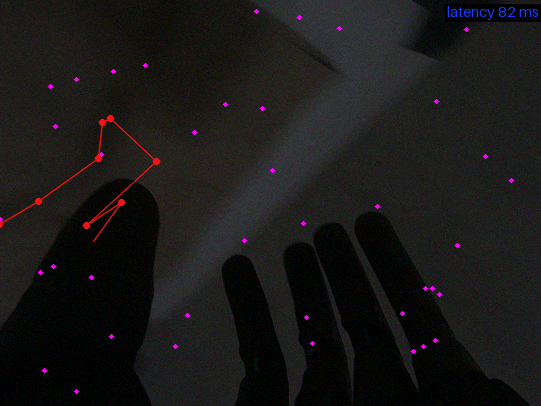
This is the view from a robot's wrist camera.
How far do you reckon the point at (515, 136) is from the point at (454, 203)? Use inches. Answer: They're about 5.6 in apart.
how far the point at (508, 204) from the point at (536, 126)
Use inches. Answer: About 5.2 in apart.
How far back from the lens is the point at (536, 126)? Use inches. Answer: 22.1 in from the camera.
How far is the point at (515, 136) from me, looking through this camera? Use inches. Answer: Around 22.6 in.
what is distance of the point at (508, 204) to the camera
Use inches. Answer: Approximately 22.9 in.
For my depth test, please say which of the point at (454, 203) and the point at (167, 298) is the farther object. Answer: The point at (167, 298) lies farther out.
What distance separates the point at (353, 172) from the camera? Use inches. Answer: 27.8 in or so.
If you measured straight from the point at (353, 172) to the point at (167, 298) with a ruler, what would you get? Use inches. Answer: Straight line: 18.9 in.
